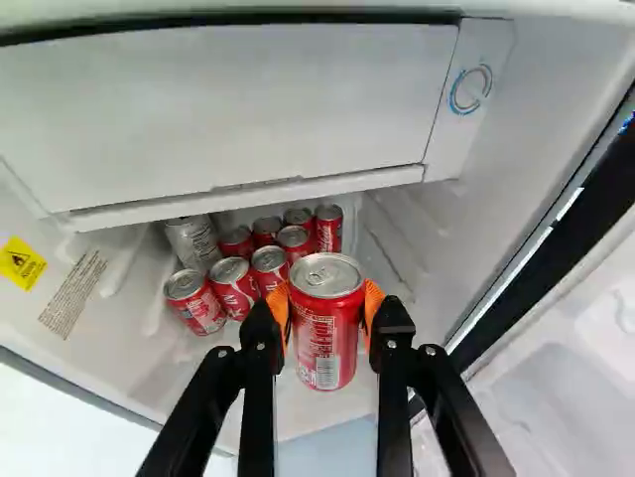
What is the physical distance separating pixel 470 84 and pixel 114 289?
1.305 ft

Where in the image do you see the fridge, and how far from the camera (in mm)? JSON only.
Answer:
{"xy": [397, 234], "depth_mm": 415}

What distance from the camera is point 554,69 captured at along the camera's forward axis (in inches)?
6.32

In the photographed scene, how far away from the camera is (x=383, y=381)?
10.7 cm

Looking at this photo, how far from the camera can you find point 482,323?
281 mm

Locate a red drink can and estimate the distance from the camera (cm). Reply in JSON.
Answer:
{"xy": [326, 343], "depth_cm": 17.1}

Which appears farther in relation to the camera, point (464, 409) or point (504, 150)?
point (504, 150)

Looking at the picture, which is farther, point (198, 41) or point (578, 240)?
point (578, 240)

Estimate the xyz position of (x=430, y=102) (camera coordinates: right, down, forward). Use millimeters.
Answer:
(88, -124, 201)

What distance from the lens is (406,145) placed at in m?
0.22

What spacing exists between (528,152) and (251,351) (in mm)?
251

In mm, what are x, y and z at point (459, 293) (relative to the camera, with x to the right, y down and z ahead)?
(169, 58, 301)

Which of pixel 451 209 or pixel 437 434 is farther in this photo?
pixel 451 209

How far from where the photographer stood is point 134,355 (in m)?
0.27

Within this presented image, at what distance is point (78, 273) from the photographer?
0.21 meters

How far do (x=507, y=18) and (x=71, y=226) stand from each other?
0.38 m

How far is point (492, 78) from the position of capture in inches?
7.82

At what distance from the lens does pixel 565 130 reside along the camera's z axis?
16.3 centimetres

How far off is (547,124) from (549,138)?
1.0 centimetres
